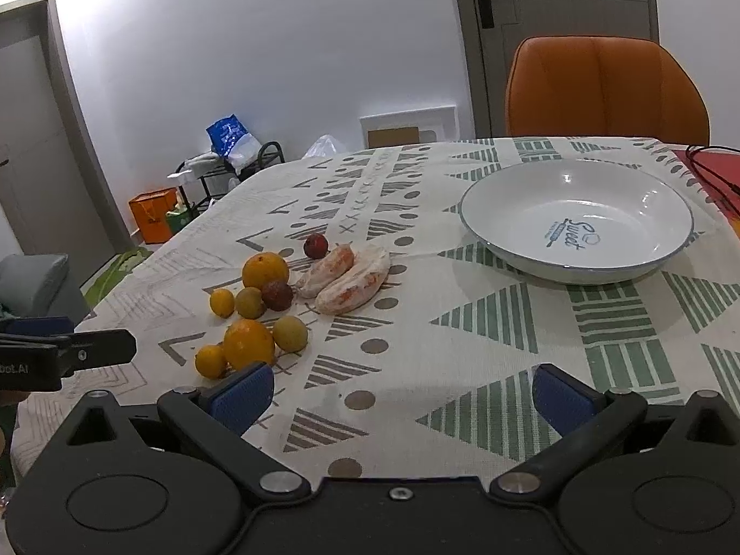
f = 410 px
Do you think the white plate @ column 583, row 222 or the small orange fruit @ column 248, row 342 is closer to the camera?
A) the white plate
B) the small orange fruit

B)

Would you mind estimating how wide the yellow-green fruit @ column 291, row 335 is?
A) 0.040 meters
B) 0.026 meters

B)

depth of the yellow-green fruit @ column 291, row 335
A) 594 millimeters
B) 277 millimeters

B)

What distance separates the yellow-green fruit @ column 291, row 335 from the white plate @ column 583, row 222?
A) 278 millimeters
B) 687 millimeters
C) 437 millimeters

A)

